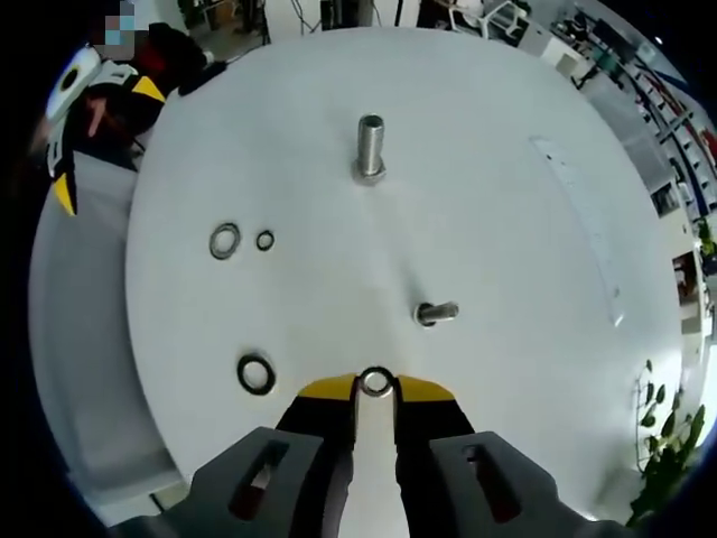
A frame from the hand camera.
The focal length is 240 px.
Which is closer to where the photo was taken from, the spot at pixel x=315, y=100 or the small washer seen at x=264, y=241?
the small washer seen at x=264, y=241
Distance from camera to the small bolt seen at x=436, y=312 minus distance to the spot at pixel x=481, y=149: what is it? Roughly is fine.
roughly -0.08 m
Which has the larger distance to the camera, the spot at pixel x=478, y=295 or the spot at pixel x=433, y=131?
the spot at pixel x=433, y=131
